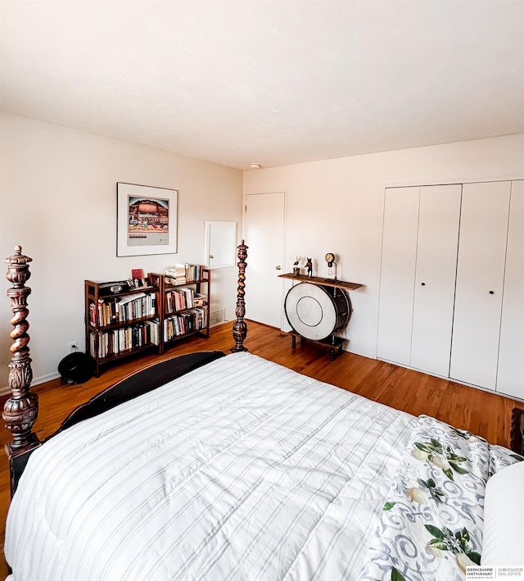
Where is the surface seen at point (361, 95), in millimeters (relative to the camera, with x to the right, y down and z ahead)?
(656, -1284, 2133)

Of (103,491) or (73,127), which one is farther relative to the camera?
(73,127)

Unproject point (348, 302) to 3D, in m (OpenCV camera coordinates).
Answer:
(1.06, 0.15, 3.96)

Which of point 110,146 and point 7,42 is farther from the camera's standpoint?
point 110,146

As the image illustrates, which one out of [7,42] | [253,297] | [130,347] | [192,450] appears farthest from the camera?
[253,297]

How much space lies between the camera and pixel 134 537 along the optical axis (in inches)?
37.0

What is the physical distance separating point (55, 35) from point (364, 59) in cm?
154

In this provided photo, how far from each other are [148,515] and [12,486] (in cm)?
85

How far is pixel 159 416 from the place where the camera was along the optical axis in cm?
151

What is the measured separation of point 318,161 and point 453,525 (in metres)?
3.91

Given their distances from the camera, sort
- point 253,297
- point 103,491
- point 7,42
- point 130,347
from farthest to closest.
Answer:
point 253,297 > point 130,347 > point 7,42 > point 103,491

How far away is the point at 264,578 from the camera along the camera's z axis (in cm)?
86

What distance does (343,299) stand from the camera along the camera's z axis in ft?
12.7

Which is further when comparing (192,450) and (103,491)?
(192,450)

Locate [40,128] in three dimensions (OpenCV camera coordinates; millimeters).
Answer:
(-1905, -1394, 2783)

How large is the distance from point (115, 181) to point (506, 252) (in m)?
3.85

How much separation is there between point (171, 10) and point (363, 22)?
2.69 feet

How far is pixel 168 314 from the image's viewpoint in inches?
152

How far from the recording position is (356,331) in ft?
13.1

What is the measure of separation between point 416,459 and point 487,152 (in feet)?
9.76

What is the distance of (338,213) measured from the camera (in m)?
4.00

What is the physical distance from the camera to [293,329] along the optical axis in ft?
13.4

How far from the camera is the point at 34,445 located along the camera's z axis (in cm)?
144
